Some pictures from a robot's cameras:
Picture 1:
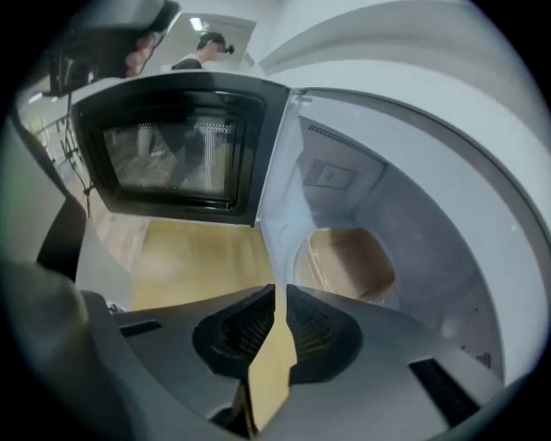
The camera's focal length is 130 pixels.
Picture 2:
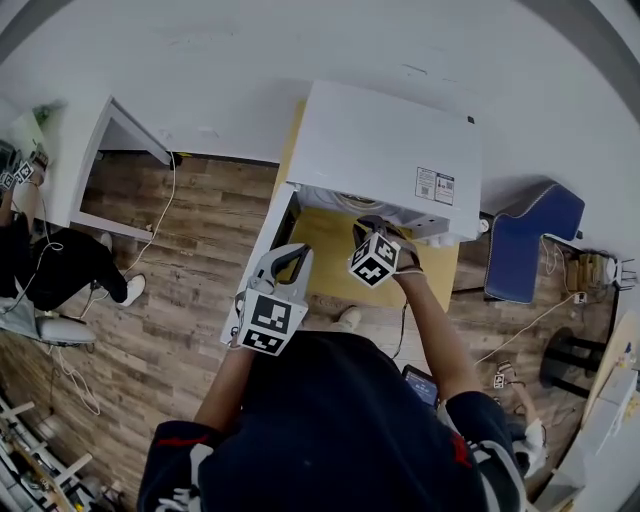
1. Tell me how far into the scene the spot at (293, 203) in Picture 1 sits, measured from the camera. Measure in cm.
I'd estimate 26.7 cm.
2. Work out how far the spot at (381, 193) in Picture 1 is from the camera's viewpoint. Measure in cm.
Its depth is about 27.0 cm.
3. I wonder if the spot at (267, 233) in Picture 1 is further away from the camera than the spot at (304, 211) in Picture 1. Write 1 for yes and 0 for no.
0
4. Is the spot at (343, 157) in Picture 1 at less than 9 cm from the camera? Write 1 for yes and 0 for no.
0
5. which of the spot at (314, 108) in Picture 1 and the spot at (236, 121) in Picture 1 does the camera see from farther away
The spot at (236, 121) in Picture 1 is deeper.
